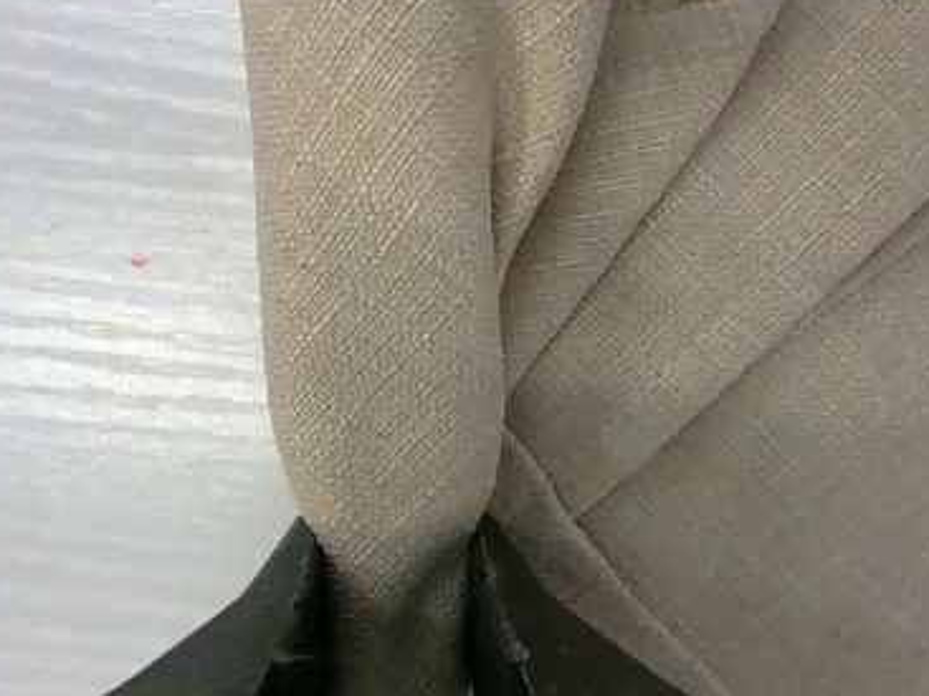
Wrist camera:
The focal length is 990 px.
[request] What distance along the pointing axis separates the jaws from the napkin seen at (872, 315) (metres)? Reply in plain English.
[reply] To be level with the napkin seen at (872, 315), the gripper must still advance 0.025 m.
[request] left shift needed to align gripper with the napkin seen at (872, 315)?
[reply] nope
